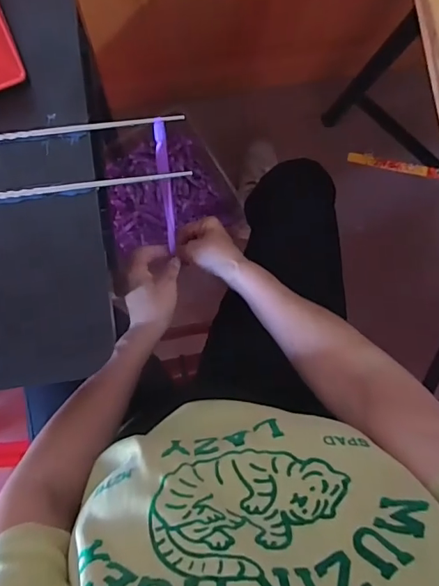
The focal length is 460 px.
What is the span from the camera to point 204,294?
1.04 meters

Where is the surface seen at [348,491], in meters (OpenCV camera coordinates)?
(0.078, 0.120, 0.301)

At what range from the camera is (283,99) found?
1.18m

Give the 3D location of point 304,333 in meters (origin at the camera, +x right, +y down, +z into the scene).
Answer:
(0.088, 0.041, 0.502)

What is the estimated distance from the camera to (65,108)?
36.3cm

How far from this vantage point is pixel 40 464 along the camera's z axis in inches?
16.22

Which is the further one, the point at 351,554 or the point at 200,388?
the point at 200,388

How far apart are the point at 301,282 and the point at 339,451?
0.36m

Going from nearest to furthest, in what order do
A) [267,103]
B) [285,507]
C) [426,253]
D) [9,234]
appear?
[285,507]
[9,234]
[426,253]
[267,103]

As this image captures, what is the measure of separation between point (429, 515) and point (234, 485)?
114 mm

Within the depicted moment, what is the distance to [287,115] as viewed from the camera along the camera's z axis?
3.948ft

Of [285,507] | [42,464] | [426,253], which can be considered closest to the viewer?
[285,507]

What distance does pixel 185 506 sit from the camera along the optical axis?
0.980ft

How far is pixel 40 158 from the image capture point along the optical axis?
360 millimetres

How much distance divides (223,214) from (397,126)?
0.43 m

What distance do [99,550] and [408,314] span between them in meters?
0.72

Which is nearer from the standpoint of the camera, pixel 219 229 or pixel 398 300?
pixel 219 229

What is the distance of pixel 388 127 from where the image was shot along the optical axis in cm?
104.7

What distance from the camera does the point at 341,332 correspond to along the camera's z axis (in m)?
0.48

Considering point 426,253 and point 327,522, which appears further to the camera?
point 426,253

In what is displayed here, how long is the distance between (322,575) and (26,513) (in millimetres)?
250

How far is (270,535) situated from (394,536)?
67 millimetres

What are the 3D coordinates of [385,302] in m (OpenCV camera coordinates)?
(0.307, 0.014, 0.890)
